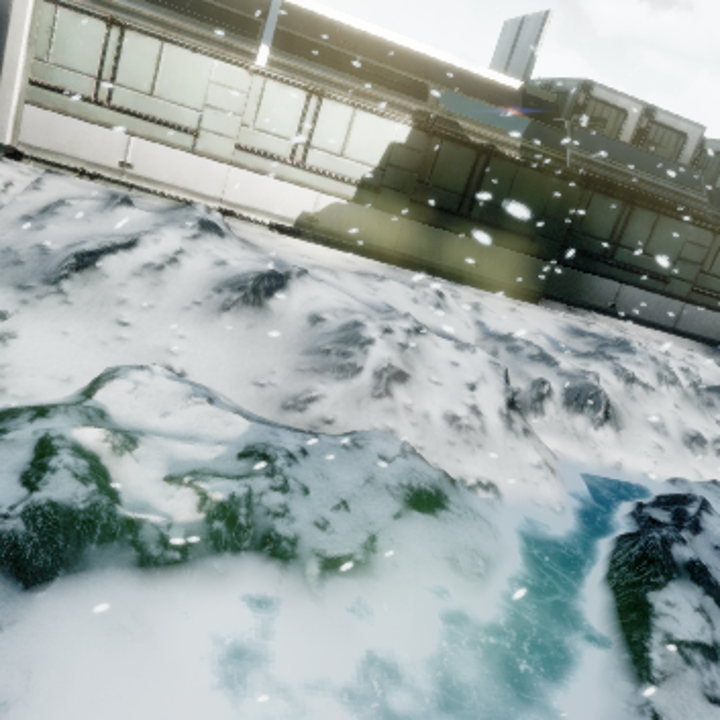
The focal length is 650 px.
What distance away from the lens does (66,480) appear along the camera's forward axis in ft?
17.0

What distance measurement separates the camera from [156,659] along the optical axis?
4.59m

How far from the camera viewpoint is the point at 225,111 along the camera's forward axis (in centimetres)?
1200

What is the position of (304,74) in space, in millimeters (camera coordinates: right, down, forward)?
(-1043, -5576, 12324)

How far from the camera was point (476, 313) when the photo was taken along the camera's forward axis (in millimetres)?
12566

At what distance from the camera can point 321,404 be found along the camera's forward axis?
8.02m

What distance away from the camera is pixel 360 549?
5951 mm

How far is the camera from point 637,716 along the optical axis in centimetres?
520

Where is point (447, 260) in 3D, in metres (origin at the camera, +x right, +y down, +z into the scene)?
(1.91, -2.20, 13.77)

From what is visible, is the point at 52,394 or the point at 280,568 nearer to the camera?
the point at 280,568

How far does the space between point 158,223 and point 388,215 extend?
191 inches

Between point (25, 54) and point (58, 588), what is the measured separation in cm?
1030

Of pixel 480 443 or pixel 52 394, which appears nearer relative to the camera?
pixel 52 394

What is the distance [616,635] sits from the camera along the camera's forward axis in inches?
238

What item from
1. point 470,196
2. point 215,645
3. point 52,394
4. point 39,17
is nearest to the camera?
point 215,645

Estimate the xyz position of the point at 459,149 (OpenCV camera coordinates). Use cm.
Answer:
(206, -432, 1287)

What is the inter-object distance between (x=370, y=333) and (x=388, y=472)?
7.92 feet

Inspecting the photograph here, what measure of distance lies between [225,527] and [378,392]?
3213mm

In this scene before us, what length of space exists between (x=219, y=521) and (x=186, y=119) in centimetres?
887

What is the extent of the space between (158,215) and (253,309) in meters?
2.77

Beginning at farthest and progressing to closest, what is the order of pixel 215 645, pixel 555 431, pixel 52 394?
pixel 555 431
pixel 52 394
pixel 215 645

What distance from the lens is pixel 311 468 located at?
6742 mm
